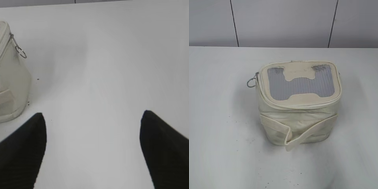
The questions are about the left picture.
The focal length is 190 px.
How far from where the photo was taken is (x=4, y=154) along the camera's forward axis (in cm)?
7.8

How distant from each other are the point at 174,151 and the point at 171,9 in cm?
58.0

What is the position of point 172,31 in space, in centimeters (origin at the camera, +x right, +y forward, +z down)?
(20.4, 50.3, -16.6)

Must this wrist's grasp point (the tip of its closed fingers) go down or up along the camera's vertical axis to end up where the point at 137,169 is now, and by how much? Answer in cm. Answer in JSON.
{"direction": "down", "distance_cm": 10.1}

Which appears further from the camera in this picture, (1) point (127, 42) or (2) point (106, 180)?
(1) point (127, 42)

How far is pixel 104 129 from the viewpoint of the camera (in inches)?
14.41

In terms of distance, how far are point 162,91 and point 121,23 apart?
242 millimetres

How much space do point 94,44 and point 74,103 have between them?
0.181 m

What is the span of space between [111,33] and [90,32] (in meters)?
0.058

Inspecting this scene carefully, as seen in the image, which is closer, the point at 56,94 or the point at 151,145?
the point at 151,145

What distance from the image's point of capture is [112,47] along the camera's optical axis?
486mm

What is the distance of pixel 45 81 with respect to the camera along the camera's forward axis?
0.442 metres

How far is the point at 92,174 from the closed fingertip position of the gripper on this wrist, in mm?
229

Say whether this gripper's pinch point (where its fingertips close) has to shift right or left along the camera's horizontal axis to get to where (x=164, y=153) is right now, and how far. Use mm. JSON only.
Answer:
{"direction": "right", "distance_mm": 32}

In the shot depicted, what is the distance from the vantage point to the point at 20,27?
0.559 meters

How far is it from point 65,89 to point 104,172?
0.188 m

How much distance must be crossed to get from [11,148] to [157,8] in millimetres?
595

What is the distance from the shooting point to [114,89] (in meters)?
0.414

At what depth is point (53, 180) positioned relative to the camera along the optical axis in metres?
0.323

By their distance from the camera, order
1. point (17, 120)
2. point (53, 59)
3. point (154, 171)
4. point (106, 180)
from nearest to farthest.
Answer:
point (154, 171) → point (106, 180) → point (17, 120) → point (53, 59)

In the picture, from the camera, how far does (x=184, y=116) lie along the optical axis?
367 millimetres

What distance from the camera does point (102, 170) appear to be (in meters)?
0.325

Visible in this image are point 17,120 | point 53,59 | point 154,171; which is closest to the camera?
point 154,171

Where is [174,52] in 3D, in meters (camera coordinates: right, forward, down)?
(0.192, 0.461, -0.101)

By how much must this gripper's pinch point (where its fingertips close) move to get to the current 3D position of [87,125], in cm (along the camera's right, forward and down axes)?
(-1.4, 25.1, 3.9)

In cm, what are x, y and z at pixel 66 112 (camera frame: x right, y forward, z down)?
(-5.7, 39.2, 3.6)
